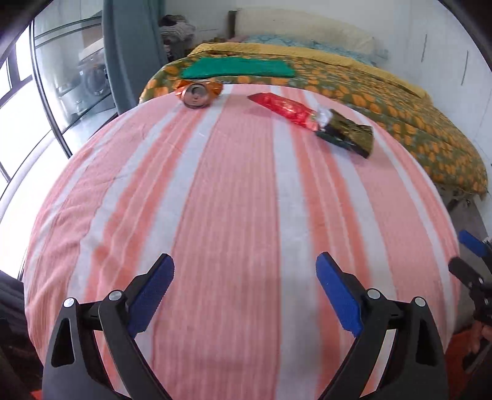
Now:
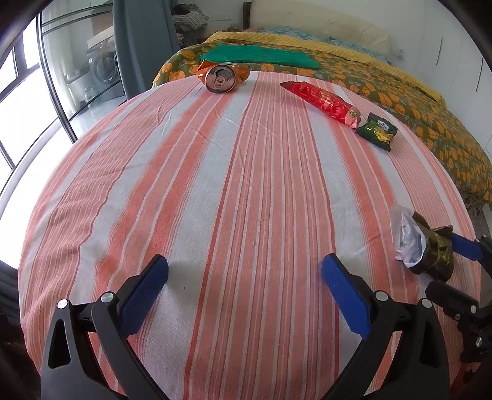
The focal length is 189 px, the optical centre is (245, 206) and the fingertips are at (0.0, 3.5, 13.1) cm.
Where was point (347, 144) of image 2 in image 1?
[305, 147]
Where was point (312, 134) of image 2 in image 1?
[272, 142]
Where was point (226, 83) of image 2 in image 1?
[201, 99]
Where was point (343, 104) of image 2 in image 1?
[304, 110]
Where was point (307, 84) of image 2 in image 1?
[271, 95]
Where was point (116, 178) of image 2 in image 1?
[108, 186]
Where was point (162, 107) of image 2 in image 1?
[146, 123]
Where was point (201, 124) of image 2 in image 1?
[177, 138]
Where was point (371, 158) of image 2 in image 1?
[329, 159]
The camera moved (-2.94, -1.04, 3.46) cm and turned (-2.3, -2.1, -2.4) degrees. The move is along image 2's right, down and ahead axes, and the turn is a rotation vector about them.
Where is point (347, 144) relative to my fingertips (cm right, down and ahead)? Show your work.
In image 1: (305, 147)
Lens distortion: too large to triangulate
Depth ≈ 19.0 cm
Right of the camera ≈ 12.0 cm
Down from the camera ≈ -7.3 cm
Offset = (right, down, depth) − fingertips = (12.0, -7.3, 19.0) − (0.0, 3.5, 13.1) = (12.0, -10.8, 5.9) cm
If I closed now, would that point be between the fingertips? no
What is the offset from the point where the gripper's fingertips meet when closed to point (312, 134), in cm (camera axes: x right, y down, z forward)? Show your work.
In image 1: (272, 142)
Lens distortion: too large to triangulate
Depth ≈ 19.6 cm
Right of the camera ≈ 7.7 cm
Down from the camera ≈ -8.2 cm
Offset = (right, down, depth) − fingertips = (7.7, -8.2, 19.6) − (0.0, 3.5, 13.1) = (7.7, -11.7, 6.5) cm
If I closed now, would that point be between the fingertips? no
